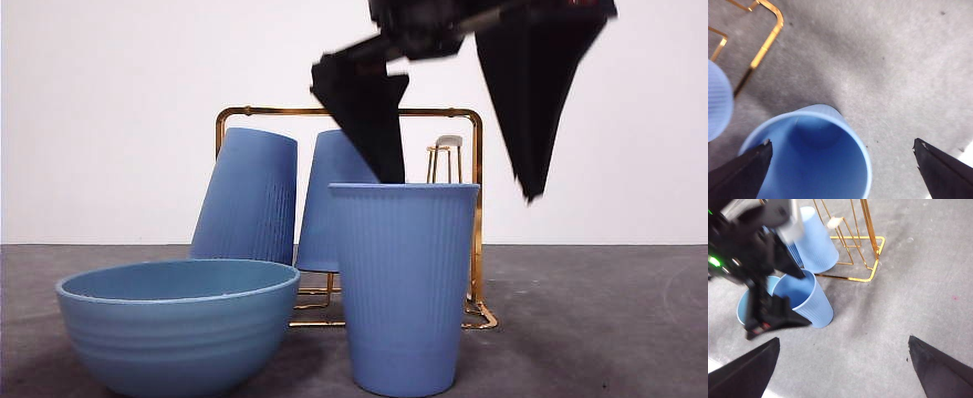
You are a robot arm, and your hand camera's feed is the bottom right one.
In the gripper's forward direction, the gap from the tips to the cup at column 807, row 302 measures 6 inches.
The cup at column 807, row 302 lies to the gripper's left.
